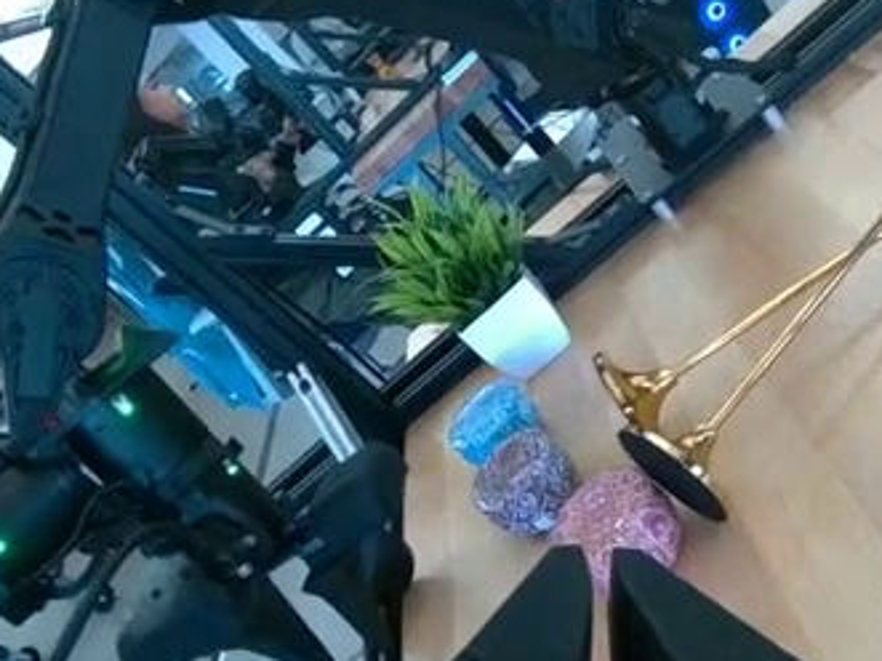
Measured at the fingertips, my distance to the pink speckled round puck at (619, 513) is 0.314 m.
